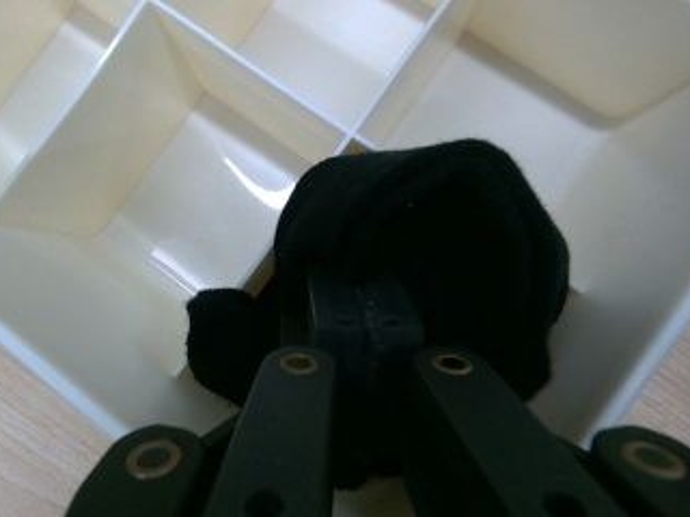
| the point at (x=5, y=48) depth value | 14.1 cm |
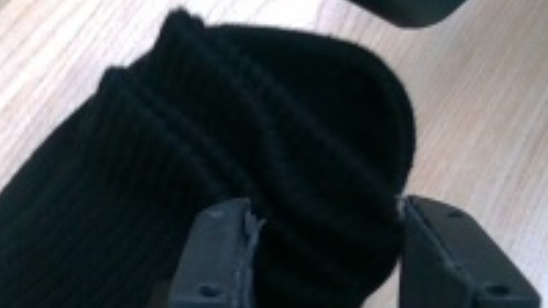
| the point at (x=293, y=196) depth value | 13.0 cm |
